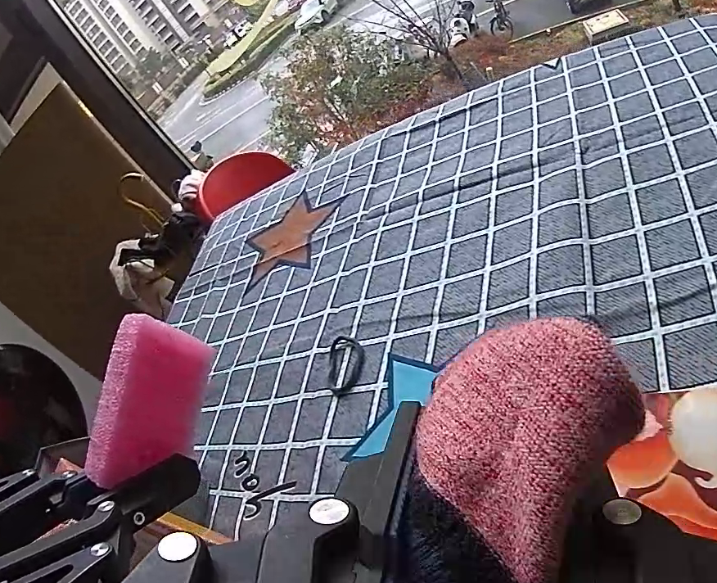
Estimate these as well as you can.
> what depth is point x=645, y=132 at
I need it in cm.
Depth: 34.8 cm.
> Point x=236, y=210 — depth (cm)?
I'd say 75.1 cm.
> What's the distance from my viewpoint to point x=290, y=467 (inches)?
Point x=290, y=467 sits about 14.5 in away.
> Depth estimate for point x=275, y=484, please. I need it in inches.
Depth: 14.4 in.
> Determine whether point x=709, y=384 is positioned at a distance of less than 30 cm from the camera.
yep
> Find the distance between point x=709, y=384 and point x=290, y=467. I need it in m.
Somewhere around 0.293 m.
